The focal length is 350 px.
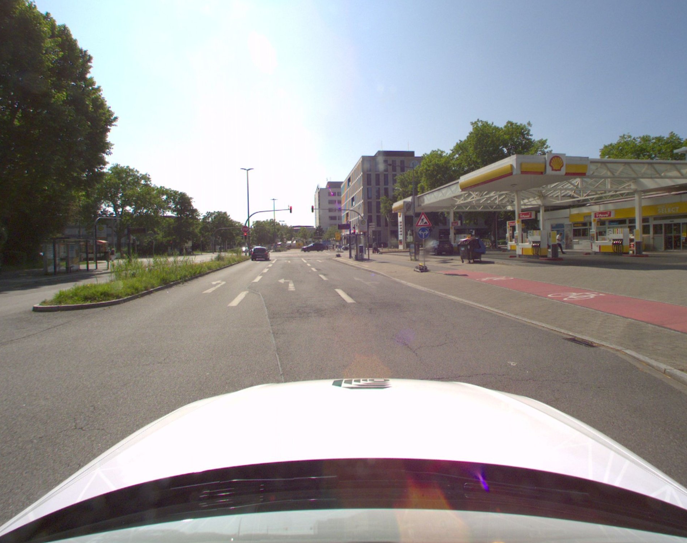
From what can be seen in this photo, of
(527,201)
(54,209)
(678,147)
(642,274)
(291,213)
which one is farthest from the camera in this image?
(678,147)

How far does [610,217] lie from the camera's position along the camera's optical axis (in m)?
30.4

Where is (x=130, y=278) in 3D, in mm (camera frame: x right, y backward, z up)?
(-7617, -12905, -216)

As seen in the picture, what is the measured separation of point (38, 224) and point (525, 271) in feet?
129

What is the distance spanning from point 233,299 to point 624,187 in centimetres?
3124

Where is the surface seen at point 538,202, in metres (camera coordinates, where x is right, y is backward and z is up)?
(21.93, -38.08, 7.73)

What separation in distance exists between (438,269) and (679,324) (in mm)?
12499

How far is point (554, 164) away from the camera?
731 inches

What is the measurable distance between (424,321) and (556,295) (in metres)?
4.54

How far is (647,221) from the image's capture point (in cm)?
3229

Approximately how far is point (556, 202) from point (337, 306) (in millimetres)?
36076

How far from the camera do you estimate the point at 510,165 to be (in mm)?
18856

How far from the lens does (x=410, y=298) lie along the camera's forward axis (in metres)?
10.1

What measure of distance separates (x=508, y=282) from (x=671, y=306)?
204 inches

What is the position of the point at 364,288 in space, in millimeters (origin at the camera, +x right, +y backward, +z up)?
(771, -12510, -577)

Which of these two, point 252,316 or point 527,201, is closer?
point 252,316

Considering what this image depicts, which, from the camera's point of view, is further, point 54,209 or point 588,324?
point 54,209

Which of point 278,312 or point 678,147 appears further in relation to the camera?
point 678,147

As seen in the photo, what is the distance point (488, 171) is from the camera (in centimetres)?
2121

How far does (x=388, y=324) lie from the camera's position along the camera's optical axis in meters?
6.91

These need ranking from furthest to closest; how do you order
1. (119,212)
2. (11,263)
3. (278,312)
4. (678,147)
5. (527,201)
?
(119,212)
(678,147)
(527,201)
(11,263)
(278,312)

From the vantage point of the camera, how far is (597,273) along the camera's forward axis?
12670 mm

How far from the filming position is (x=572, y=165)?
18.9 meters
